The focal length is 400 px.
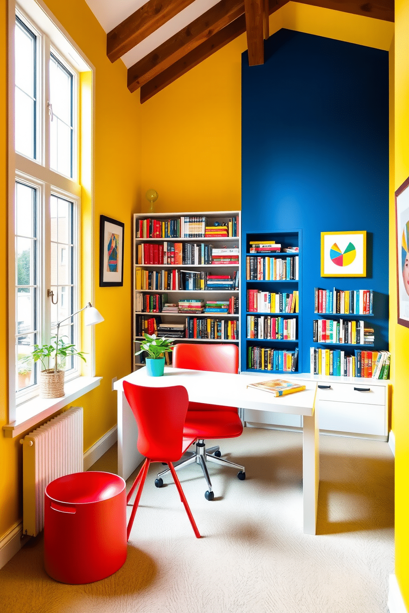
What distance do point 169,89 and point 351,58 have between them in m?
1.94

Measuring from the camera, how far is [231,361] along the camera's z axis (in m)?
3.33

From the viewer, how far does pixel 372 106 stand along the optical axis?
3895 millimetres

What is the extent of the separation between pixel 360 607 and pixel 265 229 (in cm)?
318

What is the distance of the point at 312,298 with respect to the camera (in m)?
4.08

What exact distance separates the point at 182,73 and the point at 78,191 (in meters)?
2.20

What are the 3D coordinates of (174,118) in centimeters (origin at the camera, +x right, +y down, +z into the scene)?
(-35, -214, 456)

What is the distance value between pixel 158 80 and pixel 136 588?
4656mm

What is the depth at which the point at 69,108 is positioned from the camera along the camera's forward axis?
10.2 ft

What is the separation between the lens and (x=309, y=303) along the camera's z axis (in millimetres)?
4090

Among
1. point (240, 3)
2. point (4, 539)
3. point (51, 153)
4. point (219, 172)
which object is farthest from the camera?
point (219, 172)

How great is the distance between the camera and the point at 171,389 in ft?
7.06

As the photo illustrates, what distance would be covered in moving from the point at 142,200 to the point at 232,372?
2.44m

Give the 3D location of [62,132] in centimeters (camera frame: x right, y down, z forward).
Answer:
(-107, -131, 302)

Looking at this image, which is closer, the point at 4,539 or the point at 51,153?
the point at 4,539

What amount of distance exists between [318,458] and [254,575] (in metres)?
1.03

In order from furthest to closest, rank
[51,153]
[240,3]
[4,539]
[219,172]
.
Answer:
[219,172], [240,3], [51,153], [4,539]

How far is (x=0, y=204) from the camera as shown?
83.0 inches

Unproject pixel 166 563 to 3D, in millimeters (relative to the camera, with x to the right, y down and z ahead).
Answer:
(-204, 1375, 2137)

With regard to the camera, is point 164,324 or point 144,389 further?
point 164,324

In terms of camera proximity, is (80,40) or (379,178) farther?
(379,178)

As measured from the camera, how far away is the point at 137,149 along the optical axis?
4.54 meters

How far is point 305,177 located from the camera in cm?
409
